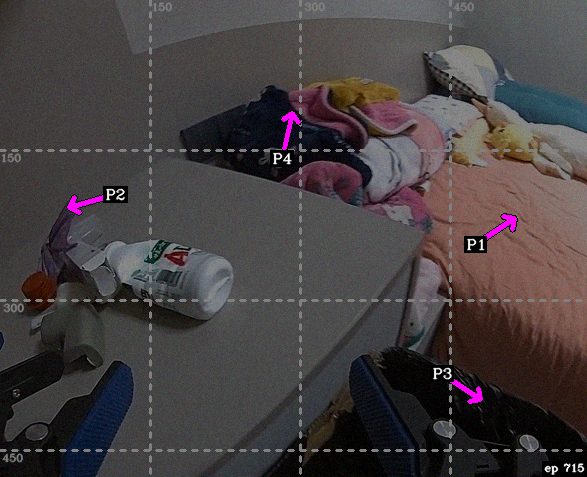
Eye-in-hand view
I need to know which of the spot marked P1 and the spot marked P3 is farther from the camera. the spot marked P1
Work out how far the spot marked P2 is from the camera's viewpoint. 12.6 inches
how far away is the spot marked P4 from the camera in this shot 23.6 inches
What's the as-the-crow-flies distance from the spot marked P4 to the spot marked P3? 21.6 inches
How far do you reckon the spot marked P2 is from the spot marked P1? 38.8 inches
